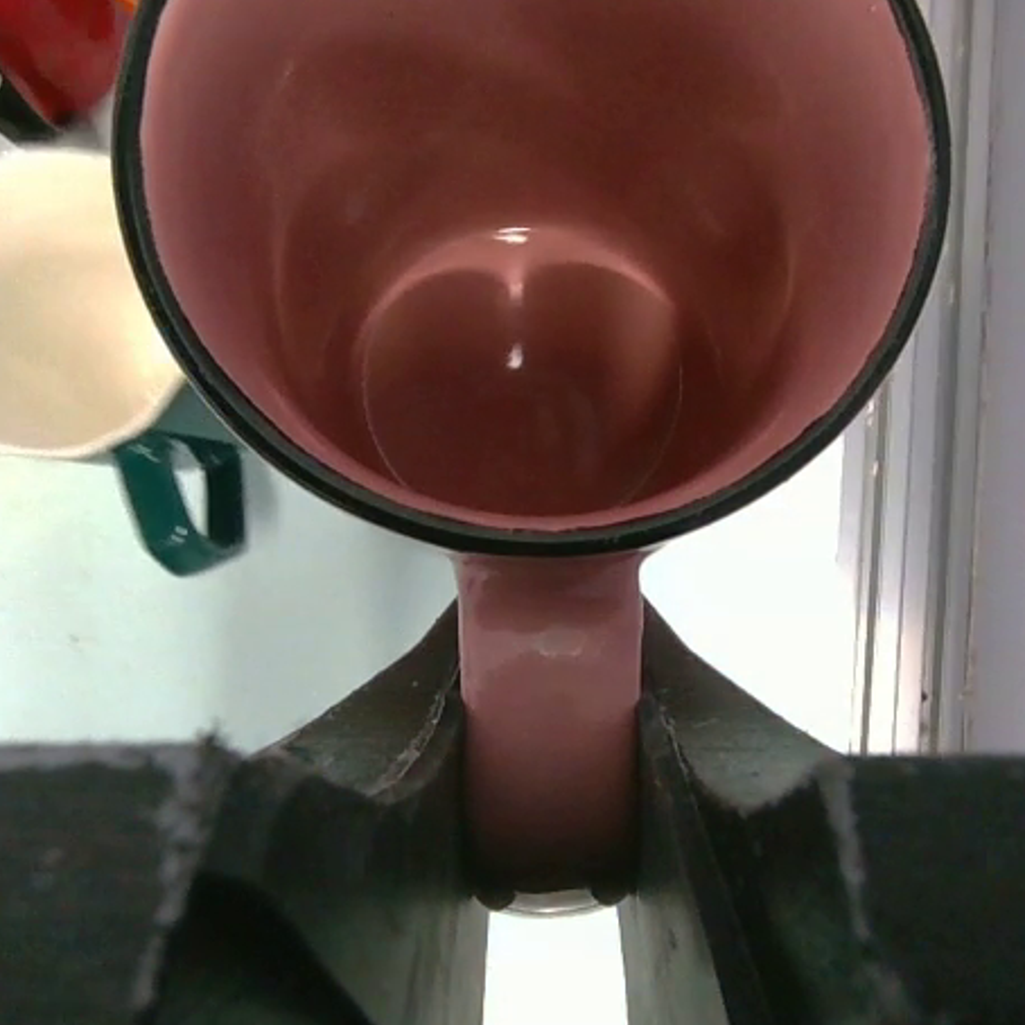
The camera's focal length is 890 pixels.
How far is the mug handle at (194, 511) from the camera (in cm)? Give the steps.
Real size ≈ 3.9 cm
Endpoints: (169, 434), (212, 565)
Apparent size = sqrt((212 - 169)^2 + (565 - 434)^2) = 138 px
Depth = focal length * real size / apparent size = 890 * 3.9 / 138 = 25.2 cm
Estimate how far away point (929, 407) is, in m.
0.349
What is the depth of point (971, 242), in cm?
34.8
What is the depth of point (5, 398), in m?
0.248
